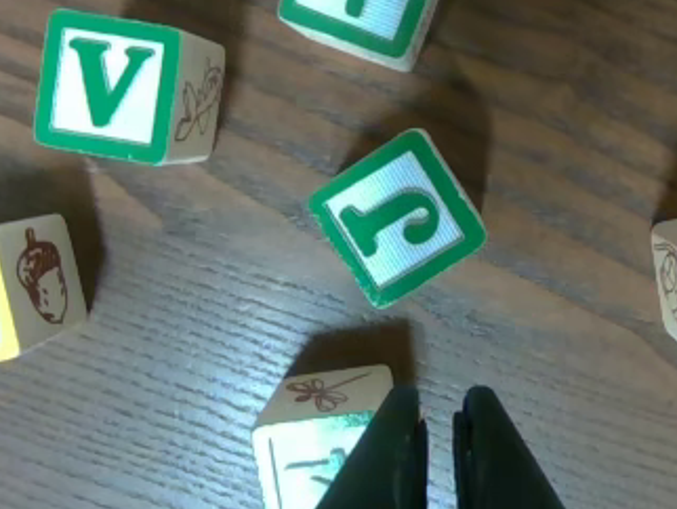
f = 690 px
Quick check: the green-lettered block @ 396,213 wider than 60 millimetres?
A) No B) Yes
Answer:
A)
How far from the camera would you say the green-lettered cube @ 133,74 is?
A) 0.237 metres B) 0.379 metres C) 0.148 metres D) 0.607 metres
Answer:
C)
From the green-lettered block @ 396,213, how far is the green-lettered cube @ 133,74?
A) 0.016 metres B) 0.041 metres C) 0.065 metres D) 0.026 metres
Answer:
C)
